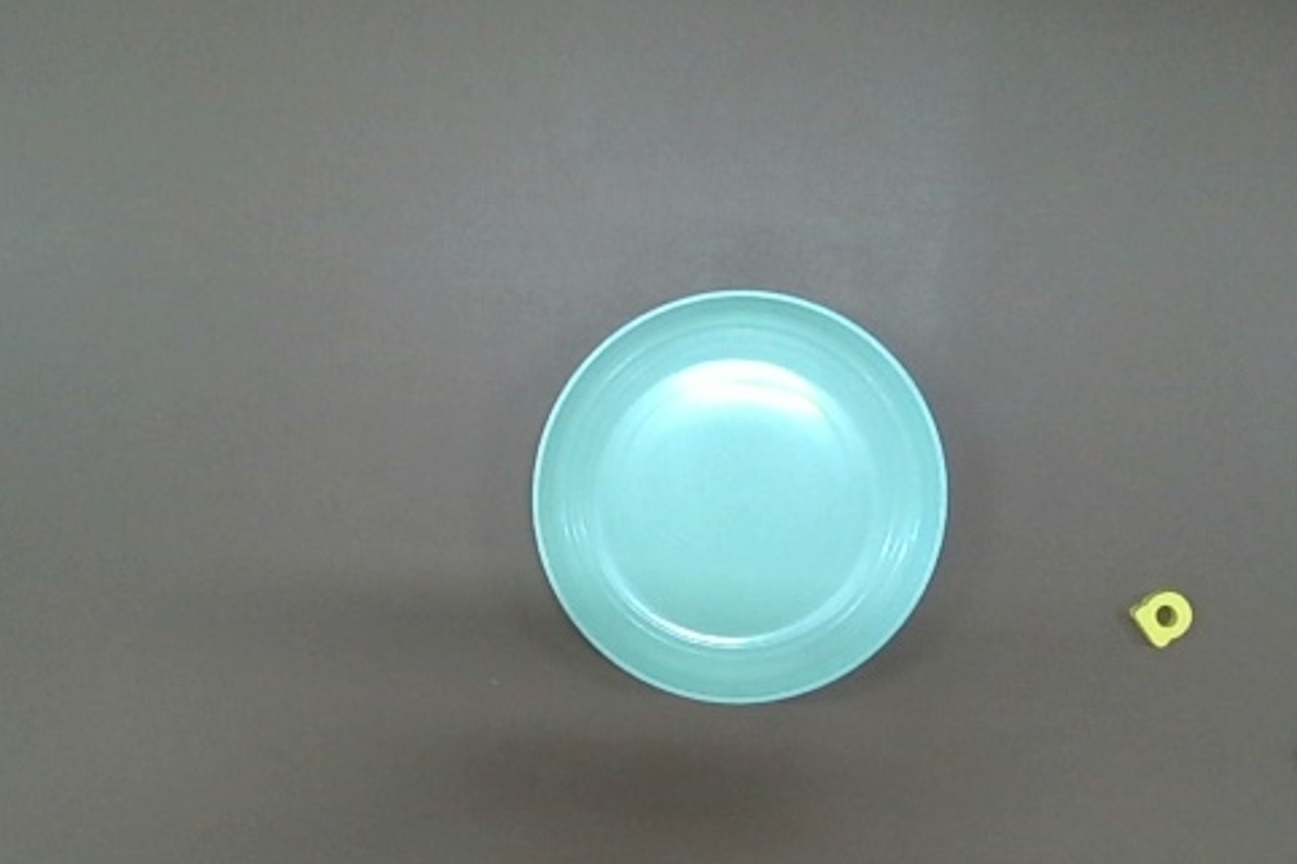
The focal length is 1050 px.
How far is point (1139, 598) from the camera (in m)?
0.522
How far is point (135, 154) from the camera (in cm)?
50.9
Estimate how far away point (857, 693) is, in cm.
53.4
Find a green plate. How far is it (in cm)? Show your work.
Location: (741, 469)
Opposite edges: (534, 496), (945, 496)
Span in the image = 945 - 534 = 411 px
True span ≈ 19.6 cm
Distance = focal length * true span / span in the image = 1050 * 19.6 / 411 = 50.1 cm
